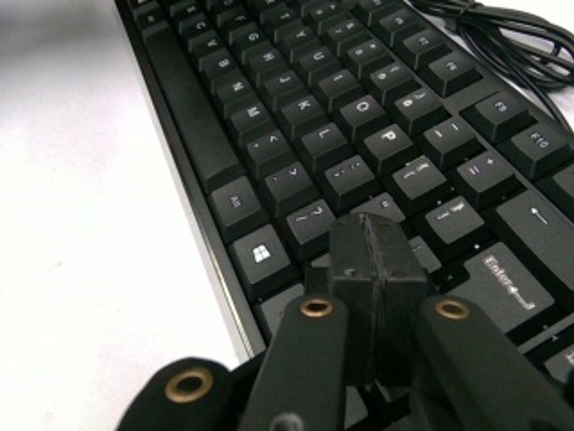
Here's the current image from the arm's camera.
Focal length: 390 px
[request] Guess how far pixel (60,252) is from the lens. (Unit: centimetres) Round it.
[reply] 17
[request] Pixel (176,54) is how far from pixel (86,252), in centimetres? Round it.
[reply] 10
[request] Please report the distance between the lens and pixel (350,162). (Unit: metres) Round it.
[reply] 0.14
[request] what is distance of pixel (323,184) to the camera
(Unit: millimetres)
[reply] 138
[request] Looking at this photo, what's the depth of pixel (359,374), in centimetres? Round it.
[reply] 7
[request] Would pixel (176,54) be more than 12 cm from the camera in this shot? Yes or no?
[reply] Yes
